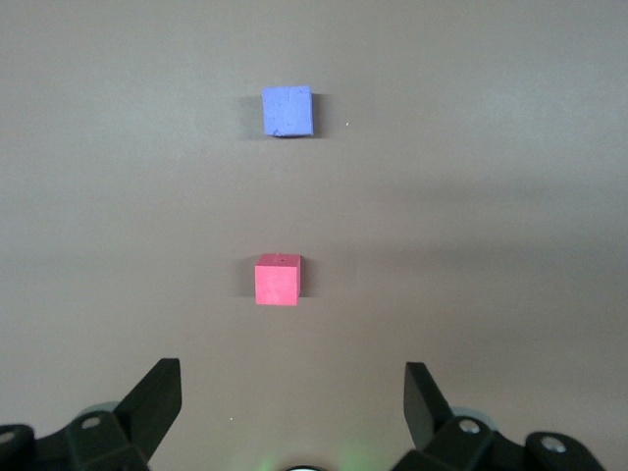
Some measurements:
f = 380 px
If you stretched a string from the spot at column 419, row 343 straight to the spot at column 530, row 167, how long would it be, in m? 0.319
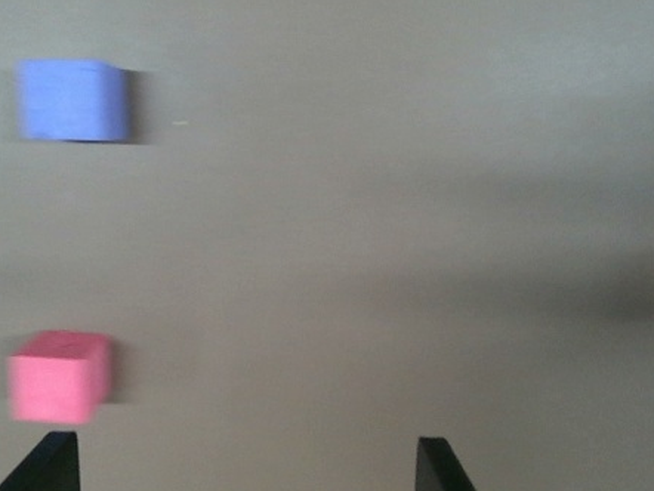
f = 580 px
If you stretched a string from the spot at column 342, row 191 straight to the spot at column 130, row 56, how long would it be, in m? 0.211
